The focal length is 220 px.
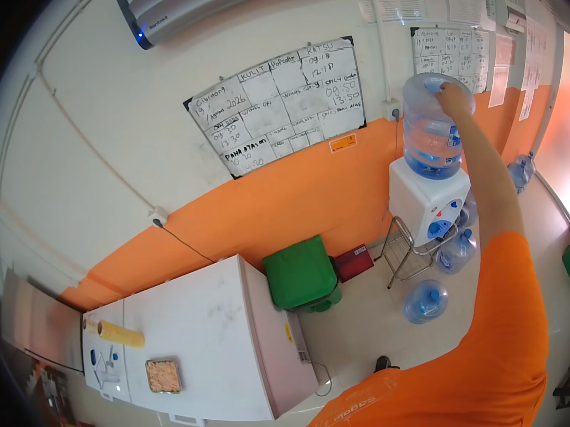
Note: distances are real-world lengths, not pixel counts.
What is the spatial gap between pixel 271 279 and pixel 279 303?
157 mm

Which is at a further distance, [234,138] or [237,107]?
[234,138]

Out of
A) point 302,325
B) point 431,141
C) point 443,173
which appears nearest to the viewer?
point 431,141

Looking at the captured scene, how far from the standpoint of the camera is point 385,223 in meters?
1.455

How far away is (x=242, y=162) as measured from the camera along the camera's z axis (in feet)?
2.738

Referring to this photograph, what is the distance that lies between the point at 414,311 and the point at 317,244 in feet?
2.492

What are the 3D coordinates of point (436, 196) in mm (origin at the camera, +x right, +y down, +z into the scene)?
(594, -69, 708)

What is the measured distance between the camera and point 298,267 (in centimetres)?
128.0

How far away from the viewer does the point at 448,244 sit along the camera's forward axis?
113.1cm

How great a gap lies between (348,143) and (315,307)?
115.5cm

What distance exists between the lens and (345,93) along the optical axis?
68.9 centimetres

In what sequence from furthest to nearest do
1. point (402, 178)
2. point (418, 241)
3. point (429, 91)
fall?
point (418, 241) > point (402, 178) > point (429, 91)

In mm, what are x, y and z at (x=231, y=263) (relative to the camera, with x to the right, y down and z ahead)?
(-273, 250, 1054)

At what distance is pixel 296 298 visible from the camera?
120.8cm

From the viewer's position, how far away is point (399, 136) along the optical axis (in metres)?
0.803

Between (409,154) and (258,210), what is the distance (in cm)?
73.4

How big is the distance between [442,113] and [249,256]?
119.3cm

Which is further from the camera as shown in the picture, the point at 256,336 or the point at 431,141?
the point at 256,336

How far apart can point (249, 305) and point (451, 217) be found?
1067 millimetres

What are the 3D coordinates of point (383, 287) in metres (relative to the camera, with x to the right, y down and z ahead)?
(0.726, 0.554, 1.442)

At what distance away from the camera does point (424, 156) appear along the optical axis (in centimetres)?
68.3

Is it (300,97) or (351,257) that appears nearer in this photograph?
(300,97)

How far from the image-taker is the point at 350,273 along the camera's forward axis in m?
1.585
